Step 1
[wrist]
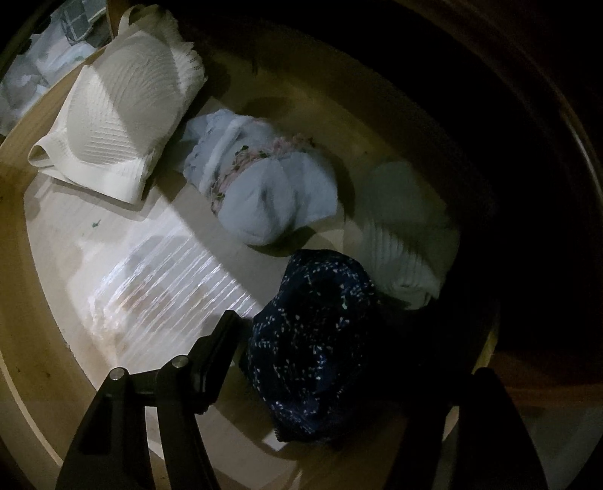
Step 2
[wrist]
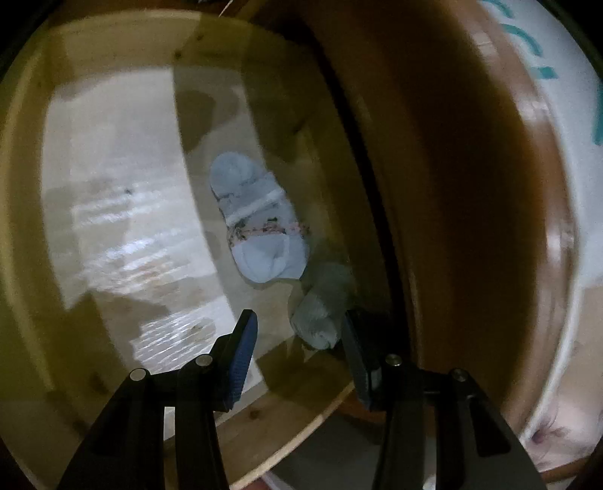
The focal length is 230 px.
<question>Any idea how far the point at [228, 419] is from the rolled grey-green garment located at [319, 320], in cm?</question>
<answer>14.1</answer>
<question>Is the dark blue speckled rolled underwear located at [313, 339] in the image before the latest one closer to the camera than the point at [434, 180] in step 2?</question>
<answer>yes</answer>
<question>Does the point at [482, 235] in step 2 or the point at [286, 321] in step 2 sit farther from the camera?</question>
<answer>point at [286, 321] in step 2</answer>
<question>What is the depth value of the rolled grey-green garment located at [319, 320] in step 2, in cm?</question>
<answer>22.7</answer>
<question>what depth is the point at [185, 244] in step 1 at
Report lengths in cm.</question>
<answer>9.5</answer>
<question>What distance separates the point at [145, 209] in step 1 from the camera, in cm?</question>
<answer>9.5</answer>
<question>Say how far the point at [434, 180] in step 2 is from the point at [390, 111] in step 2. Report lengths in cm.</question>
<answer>4.4</answer>
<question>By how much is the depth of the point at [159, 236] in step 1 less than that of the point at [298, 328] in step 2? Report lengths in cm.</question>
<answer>13.5</answer>
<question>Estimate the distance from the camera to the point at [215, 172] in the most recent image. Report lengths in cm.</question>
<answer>17.9</answer>
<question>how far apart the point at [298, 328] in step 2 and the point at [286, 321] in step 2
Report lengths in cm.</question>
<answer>1.7</answer>
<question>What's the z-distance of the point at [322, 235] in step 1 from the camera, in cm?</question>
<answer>10.8</answer>
